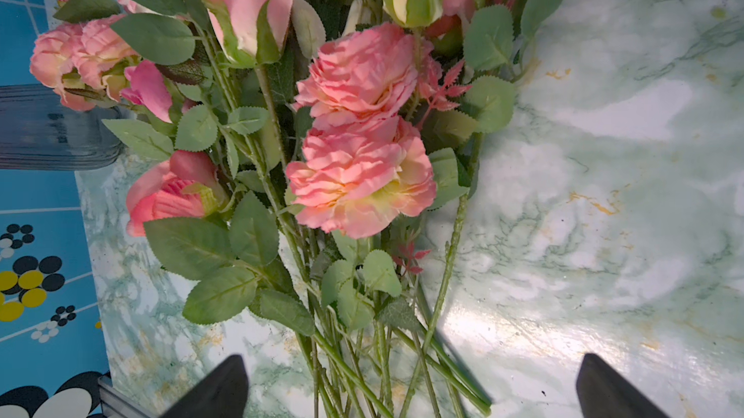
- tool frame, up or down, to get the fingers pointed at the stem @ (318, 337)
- down
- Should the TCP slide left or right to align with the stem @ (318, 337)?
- left
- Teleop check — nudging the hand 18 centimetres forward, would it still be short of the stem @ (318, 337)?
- no
